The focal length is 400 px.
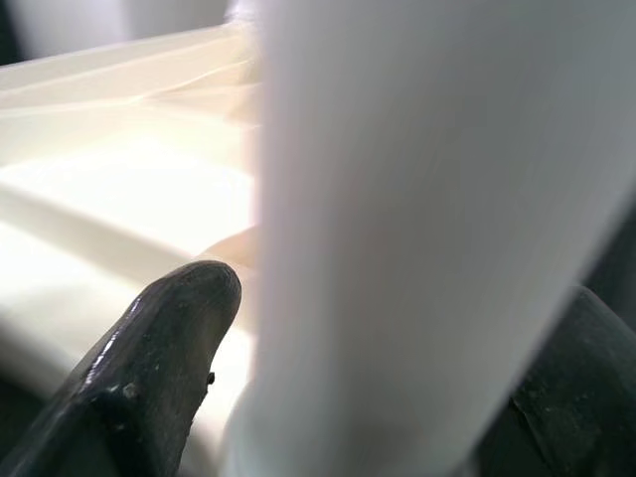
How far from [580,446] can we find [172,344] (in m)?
0.067

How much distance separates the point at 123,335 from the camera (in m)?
0.069

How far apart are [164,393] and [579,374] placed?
69mm

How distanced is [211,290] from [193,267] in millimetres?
18

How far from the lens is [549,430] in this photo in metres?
0.068

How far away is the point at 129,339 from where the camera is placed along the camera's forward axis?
0.210 feet

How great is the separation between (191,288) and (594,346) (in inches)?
2.86

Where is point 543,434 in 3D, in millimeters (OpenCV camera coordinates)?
(40, 35, 69)

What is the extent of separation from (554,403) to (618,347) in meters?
0.016

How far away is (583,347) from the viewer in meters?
0.069

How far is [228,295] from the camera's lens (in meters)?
0.088

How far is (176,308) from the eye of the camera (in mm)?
70

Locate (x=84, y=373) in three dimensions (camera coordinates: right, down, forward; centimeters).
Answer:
(-4.4, 2.7, 7.5)

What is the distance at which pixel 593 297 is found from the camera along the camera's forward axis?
67 mm

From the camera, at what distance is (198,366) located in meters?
0.073

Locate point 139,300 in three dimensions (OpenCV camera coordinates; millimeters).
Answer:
(-44, 17, 99)

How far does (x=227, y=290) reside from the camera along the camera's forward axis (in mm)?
88
